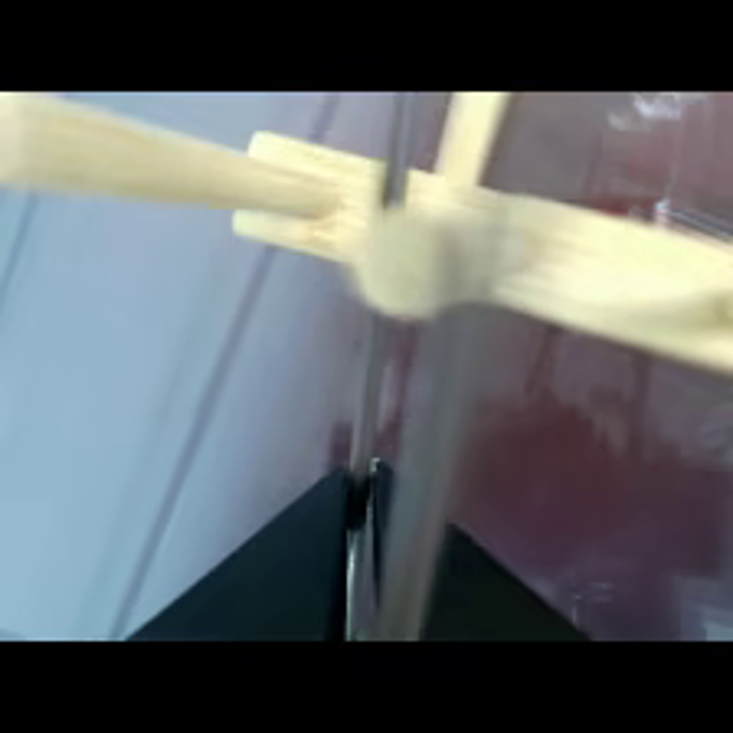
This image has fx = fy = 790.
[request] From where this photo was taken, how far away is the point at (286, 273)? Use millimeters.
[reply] approximately 149 mm
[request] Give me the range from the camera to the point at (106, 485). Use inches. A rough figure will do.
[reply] approximately 7 in
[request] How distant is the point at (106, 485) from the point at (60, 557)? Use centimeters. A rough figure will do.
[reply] approximately 2 cm
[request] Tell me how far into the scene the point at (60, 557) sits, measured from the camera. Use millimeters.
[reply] approximately 175 mm
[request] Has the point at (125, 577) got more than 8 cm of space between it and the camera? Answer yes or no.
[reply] yes
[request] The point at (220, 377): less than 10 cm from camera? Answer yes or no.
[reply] no
